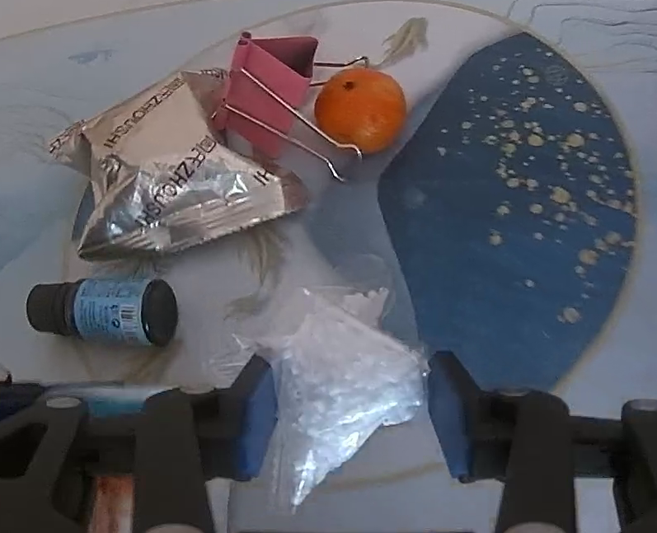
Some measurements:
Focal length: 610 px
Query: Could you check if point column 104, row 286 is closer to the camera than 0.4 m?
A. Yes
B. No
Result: A. Yes
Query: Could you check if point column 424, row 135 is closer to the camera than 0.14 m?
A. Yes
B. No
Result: B. No
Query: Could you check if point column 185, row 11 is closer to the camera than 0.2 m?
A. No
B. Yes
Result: A. No
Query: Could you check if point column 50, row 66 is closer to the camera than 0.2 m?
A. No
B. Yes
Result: A. No
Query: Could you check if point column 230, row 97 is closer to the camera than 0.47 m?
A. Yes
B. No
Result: A. Yes
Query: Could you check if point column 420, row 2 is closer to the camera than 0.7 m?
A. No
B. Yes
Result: B. Yes
